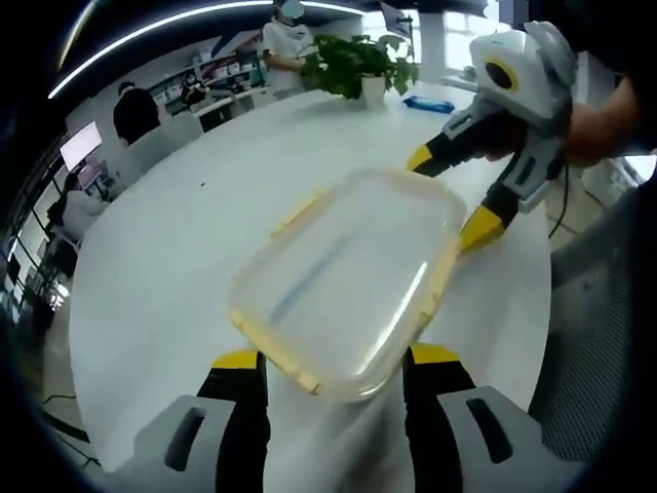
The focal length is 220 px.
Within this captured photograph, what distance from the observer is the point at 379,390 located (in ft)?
0.44

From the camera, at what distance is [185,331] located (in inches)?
6.90

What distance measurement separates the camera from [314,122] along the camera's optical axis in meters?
0.55

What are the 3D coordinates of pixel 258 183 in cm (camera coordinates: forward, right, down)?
(34.3, -13.0, -10.7)

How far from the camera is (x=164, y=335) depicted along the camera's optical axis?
171 millimetres

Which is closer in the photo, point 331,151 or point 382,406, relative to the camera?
point 382,406

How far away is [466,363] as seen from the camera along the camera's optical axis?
0.13 meters

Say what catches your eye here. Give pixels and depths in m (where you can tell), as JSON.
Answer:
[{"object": "grey chair", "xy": [606, 339]}, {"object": "clear container", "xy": [344, 282]}, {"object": "white bench", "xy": [154, 277], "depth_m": 0.229}]

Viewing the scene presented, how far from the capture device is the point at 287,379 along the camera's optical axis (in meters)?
0.14

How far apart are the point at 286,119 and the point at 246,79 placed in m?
4.40

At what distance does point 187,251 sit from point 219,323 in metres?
0.14

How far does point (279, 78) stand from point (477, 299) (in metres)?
1.53

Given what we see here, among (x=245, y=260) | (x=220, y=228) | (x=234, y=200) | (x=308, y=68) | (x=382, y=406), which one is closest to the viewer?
(x=382, y=406)

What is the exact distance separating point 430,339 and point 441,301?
38 millimetres

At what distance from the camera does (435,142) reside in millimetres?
175

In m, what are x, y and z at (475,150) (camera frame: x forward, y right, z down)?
(0.157, 0.131, -0.089)

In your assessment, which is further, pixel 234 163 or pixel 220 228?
pixel 234 163

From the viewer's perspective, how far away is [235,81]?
10.551 ft
